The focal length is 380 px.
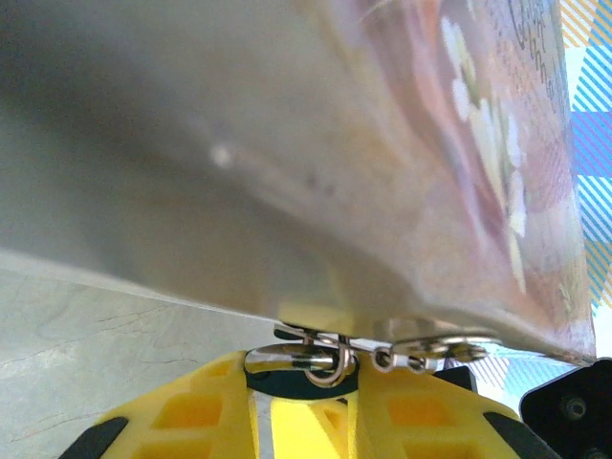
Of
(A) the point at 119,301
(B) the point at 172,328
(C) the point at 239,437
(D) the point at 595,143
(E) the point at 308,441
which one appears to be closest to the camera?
(C) the point at 239,437

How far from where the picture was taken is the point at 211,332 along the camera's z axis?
0.20m

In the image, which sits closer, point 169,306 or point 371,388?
point 371,388

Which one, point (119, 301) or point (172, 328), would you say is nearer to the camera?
point (119, 301)

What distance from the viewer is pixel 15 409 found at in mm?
136

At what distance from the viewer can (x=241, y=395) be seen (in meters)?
0.07

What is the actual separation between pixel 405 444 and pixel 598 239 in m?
0.61

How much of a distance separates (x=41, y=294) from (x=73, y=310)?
0.045 ft

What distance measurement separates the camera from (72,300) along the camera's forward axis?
0.14 metres

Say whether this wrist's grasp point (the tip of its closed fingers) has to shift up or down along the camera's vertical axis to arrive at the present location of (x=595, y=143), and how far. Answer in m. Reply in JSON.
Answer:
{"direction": "up", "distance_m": 0.156}

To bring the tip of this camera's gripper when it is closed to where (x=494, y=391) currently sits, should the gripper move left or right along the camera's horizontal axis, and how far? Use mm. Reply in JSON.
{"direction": "right", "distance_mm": 317}

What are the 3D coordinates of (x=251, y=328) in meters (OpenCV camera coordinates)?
(-0.030, 0.058, 0.224)

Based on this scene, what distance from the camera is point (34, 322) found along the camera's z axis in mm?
135

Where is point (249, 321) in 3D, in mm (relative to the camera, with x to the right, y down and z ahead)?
(-30, 54, 222)

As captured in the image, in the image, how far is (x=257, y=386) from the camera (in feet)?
0.25

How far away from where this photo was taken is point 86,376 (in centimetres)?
15.4

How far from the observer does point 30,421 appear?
0.462 ft

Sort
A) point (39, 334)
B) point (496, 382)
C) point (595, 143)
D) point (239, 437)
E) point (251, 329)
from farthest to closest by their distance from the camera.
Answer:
point (496, 382)
point (595, 143)
point (251, 329)
point (39, 334)
point (239, 437)

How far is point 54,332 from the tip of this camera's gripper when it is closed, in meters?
0.10

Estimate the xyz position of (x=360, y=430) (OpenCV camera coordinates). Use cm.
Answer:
(1.0, 3.4, 6.4)

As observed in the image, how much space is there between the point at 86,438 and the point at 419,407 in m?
0.06

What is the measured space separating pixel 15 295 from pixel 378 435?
0.13m

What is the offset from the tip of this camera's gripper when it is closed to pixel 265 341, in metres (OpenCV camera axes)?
(-0.023, 0.035, 0.144)

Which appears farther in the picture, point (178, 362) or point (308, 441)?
point (178, 362)

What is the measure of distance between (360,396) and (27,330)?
0.13 metres

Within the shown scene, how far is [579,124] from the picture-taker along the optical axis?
1.729 ft
